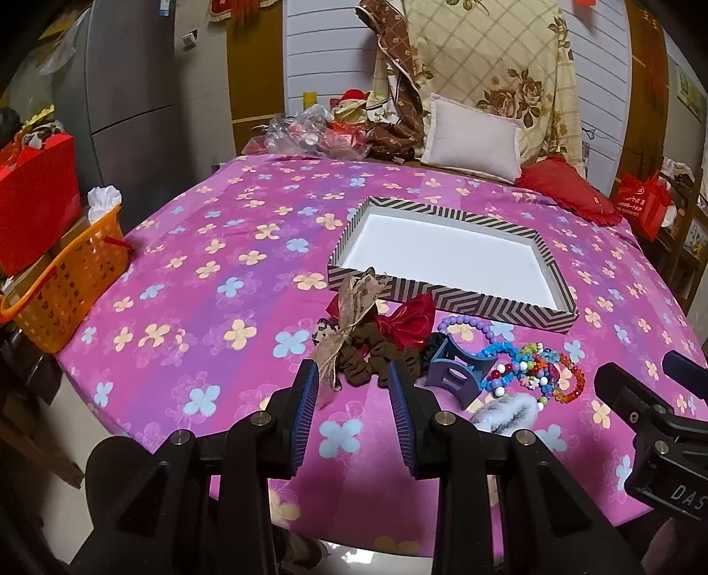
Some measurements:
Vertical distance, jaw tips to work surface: 11 cm
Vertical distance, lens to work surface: 23 cm
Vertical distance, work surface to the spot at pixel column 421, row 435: 15 cm
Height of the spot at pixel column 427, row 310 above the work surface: 3 cm
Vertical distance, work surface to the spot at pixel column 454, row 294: 3 cm
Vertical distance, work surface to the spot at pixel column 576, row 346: 0 cm
